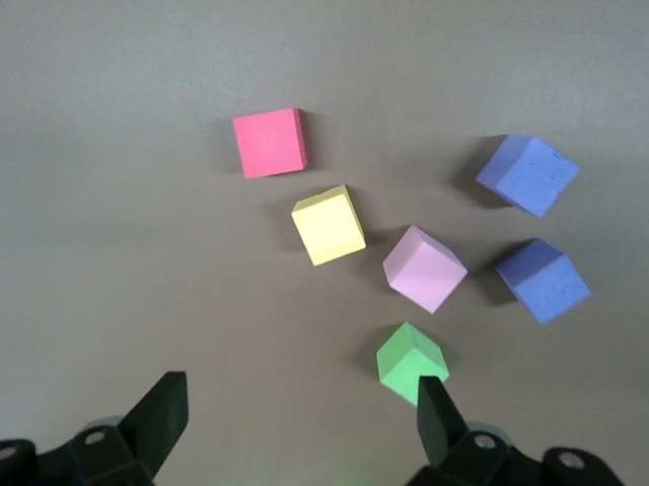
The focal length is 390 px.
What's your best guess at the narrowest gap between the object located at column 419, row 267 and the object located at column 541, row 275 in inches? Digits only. 2.2
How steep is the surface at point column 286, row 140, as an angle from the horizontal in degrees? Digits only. 2
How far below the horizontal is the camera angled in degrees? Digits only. 72
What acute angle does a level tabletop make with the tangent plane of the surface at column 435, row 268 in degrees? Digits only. 1
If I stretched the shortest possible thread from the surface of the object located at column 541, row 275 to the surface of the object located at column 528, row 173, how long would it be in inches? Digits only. 1.9
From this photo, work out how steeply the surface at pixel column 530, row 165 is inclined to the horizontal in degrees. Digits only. 0
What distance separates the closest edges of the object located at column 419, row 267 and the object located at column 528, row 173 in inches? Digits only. 2.9
